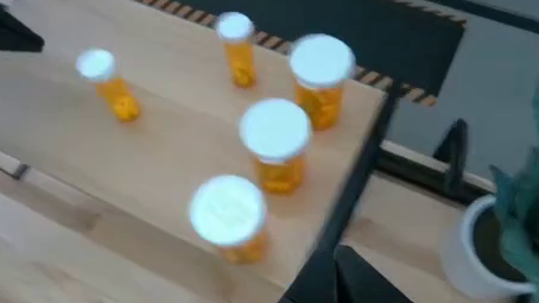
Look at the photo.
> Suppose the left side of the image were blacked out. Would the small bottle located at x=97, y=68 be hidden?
yes
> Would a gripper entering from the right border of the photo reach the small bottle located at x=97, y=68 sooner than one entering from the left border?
no
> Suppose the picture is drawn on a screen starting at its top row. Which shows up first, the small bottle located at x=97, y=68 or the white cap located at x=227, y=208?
the small bottle
